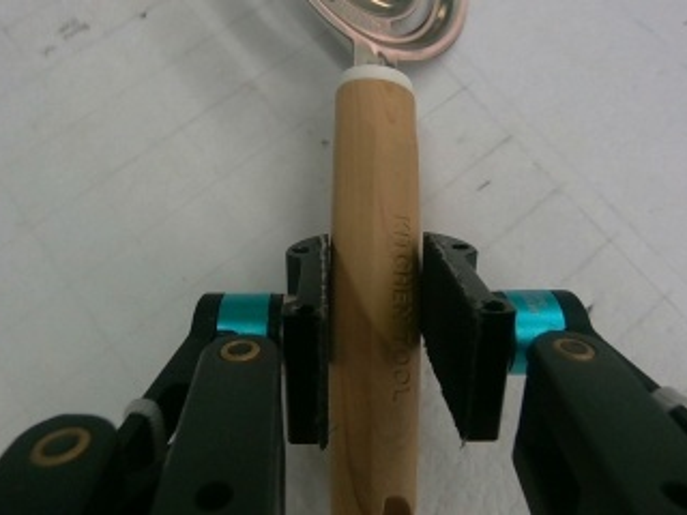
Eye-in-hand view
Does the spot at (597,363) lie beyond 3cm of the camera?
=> yes
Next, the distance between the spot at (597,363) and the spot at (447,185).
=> approximately 7.3cm
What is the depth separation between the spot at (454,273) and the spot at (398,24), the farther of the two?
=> approximately 5.4cm
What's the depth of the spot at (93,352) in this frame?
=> approximately 11.2cm
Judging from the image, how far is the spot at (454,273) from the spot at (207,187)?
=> approximately 7.5cm
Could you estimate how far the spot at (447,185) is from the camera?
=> approximately 12.8cm
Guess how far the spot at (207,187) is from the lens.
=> approximately 12.4cm
